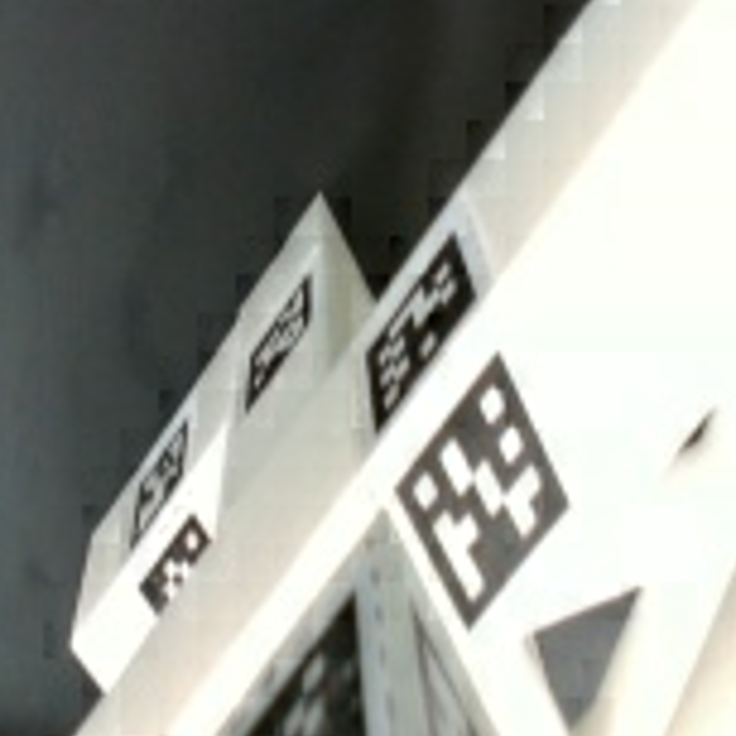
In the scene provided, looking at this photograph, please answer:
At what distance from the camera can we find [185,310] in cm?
22.2

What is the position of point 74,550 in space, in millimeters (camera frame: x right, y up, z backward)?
(-93, -33, -236)

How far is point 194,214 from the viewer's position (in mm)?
216

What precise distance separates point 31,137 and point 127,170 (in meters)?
0.026

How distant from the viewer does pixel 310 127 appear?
213mm

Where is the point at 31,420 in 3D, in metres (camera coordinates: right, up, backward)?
(-0.102, -0.009, -0.225)

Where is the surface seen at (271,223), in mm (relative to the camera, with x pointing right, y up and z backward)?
(-28, 23, -219)

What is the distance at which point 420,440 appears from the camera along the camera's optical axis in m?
0.124

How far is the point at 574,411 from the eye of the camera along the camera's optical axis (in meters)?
0.125

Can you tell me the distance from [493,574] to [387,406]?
0.024 metres

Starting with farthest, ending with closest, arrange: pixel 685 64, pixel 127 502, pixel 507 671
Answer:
pixel 127 502 > pixel 507 671 > pixel 685 64

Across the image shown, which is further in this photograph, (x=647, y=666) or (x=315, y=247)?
(x=315, y=247)

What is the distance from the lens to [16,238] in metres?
0.212

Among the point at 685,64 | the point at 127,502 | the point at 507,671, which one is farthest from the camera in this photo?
the point at 127,502

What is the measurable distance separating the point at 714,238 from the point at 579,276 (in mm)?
20

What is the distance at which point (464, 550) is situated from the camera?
0.129 metres

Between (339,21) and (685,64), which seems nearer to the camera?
(685,64)

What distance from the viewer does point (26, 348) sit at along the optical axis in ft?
0.721

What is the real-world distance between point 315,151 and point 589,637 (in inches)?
4.83

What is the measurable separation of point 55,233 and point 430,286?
0.411ft

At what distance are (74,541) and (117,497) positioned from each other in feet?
0.055

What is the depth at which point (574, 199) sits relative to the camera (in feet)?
0.387

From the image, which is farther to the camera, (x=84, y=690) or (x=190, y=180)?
(x=84, y=690)
